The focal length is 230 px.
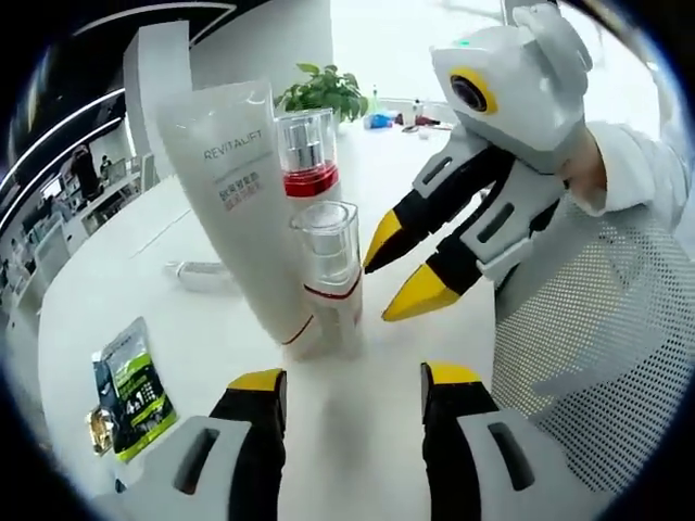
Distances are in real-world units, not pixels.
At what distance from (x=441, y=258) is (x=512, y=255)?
3.9 centimetres

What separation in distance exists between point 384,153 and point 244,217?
24.65 inches

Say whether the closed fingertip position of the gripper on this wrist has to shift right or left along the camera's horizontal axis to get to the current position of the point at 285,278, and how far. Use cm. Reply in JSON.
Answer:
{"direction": "left", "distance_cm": 3.6}

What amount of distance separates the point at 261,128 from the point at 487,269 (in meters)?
0.128

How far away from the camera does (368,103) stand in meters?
0.985

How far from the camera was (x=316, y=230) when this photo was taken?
9.9 cm

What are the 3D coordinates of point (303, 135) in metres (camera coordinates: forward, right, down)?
(0.114, -0.028, -0.071)

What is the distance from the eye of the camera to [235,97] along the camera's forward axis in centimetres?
6.8

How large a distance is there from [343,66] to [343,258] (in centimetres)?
263.8

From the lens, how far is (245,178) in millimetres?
88

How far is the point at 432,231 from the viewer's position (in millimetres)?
151

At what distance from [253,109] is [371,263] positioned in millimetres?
122

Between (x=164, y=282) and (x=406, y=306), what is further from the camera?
(x=164, y=282)

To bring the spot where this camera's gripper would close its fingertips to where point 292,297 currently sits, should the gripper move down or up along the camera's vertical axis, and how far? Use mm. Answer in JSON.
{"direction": "up", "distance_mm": 28}

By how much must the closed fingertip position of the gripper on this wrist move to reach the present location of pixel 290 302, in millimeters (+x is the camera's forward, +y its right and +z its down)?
(13, -36, -25)

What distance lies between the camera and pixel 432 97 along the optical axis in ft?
5.784

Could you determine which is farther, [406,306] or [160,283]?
[160,283]

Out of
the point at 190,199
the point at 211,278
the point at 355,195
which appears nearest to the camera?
the point at 190,199

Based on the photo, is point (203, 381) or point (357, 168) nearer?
point (203, 381)

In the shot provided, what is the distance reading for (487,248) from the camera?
0.104 m

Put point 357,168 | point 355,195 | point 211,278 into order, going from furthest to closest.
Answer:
point 357,168 > point 355,195 > point 211,278

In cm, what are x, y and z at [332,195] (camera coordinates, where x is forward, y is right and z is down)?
(13.9, -1.3, -4.1)

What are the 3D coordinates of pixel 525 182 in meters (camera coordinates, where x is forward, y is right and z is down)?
(0.091, 0.090, -0.041)

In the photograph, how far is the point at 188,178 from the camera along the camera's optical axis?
2.63 inches

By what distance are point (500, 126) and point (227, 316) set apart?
26.5 cm

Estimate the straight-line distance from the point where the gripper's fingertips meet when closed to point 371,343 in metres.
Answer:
0.067

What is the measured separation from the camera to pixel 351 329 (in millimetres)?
150
